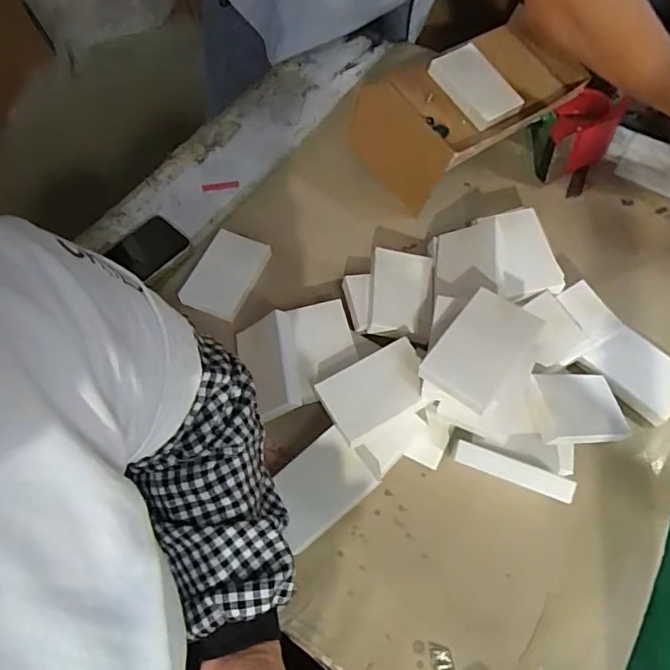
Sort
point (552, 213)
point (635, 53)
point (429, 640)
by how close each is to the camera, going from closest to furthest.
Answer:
1. point (429, 640)
2. point (635, 53)
3. point (552, 213)

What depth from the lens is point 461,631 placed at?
50.3 cm

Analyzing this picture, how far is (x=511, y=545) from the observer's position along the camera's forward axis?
0.536m

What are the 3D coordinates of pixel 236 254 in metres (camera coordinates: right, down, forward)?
(-0.123, -0.101, 0.666)

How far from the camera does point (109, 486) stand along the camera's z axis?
0.722 feet

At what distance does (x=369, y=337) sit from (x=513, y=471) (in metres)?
0.208

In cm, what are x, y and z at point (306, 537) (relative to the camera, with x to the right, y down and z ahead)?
(-2.7, 19.3, 51.0)

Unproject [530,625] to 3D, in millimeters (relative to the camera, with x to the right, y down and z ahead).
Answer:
(185, 274, 505)

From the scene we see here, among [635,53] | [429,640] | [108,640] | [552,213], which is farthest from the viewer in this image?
[552,213]

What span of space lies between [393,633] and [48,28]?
8.040 feet

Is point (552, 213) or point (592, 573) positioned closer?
point (592, 573)

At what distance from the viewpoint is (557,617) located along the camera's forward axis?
19.96 inches

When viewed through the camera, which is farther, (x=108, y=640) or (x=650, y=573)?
(x=650, y=573)

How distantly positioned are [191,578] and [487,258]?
0.449m

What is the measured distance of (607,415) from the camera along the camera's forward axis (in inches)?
22.21

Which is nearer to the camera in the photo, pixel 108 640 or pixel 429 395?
pixel 108 640

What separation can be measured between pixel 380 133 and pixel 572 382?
42.3cm

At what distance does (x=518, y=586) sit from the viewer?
0.520 metres

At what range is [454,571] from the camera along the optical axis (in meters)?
0.528

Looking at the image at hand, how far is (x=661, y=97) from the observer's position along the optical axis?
23.96 inches

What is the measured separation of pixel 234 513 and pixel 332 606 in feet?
0.693

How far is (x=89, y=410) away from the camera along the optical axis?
210 millimetres

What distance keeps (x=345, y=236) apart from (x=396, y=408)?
0.285 metres
